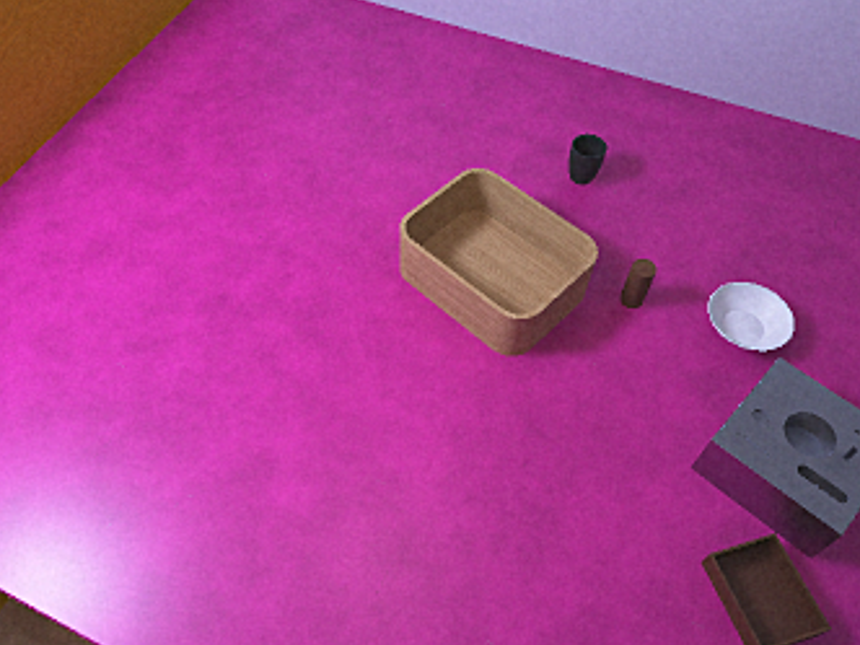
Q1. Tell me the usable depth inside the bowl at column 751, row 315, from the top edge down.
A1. 1.0 in.

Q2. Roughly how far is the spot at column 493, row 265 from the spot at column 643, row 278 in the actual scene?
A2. 7.8 in.

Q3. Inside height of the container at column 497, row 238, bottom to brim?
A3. 3.0 in.

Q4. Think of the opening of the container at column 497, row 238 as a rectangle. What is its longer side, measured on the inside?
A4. 8.1 in.

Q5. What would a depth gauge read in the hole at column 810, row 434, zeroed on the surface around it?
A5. 1.3 in.

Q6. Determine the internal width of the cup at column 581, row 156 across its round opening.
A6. 1.7 in.

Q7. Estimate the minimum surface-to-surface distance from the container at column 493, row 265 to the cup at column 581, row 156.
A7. 5.0 in.

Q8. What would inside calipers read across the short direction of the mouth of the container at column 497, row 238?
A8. 6.2 in.

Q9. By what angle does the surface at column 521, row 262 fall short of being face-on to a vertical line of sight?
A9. 0°.

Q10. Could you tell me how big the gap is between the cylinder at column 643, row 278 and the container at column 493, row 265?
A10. 1.8 in.

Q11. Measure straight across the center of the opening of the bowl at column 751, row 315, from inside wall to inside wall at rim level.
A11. 4.0 in.

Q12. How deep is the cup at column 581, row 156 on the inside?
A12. 2.3 in.

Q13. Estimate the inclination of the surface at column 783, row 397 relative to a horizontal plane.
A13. 0°.

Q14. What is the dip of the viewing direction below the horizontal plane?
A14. 56°.

